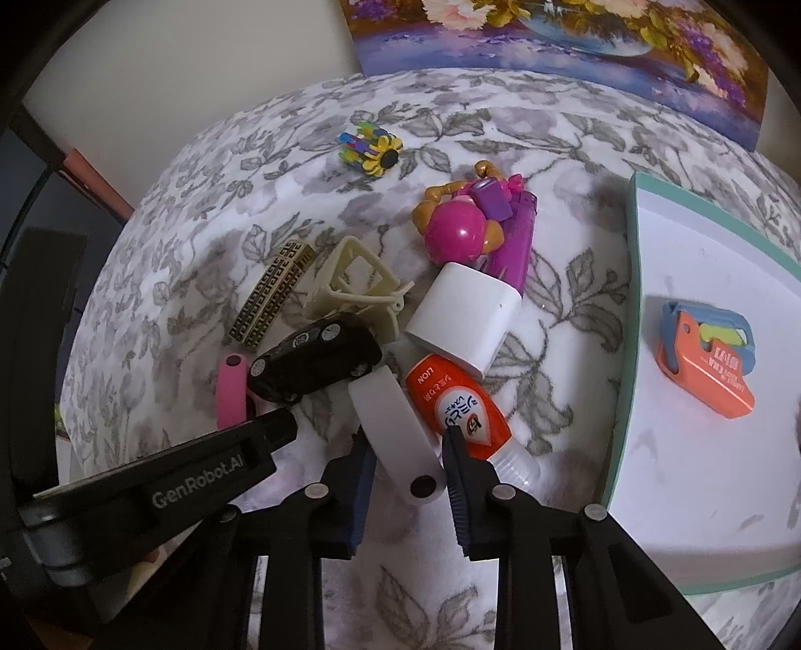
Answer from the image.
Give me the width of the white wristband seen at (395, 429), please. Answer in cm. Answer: I'd estimate 1.9 cm.
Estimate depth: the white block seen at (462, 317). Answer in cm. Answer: I'd say 13.1 cm.
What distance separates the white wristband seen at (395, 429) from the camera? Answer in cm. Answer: About 10.5 cm from the camera.
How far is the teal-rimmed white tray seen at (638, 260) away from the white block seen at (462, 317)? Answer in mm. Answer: 97 mm or so.
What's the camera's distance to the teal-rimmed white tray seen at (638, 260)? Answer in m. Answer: Somewhere near 0.116 m.
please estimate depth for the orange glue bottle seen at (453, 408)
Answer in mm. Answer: Around 126 mm.
